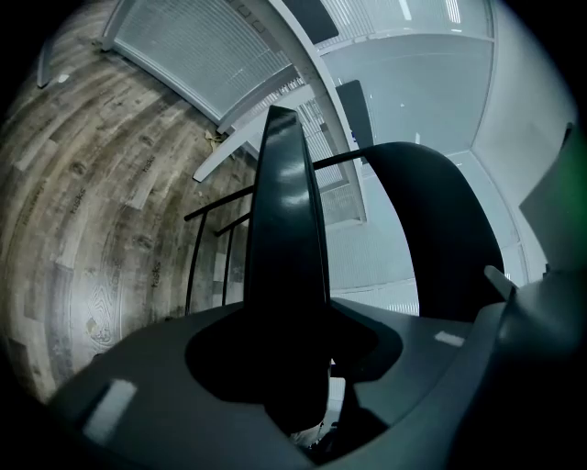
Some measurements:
**Work out how far the point at (241, 172) is from the camera's viewpoint. A rough figure will do.**
0.97 meters

**Work out how far the point at (204, 228) is from the camera's viewpoint. A rough figure will do.**
0.65 meters

**Work out how far the point at (166, 230) is from the camera's viewpoint. A rough figure will do.**
0.48 meters

